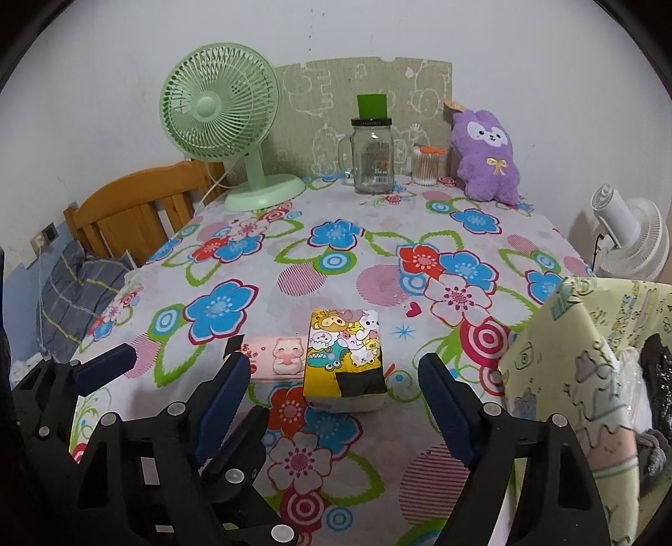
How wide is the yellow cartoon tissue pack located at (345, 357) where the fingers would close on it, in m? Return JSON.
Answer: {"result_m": 0.050}
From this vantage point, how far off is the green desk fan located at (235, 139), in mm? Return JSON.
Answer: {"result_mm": 343}
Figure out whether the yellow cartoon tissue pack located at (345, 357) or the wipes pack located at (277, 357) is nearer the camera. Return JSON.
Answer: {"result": "yellow cartoon tissue pack"}
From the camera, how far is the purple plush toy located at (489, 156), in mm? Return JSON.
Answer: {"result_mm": 369}
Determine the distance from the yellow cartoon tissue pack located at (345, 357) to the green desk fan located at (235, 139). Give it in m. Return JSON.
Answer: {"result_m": 0.373}
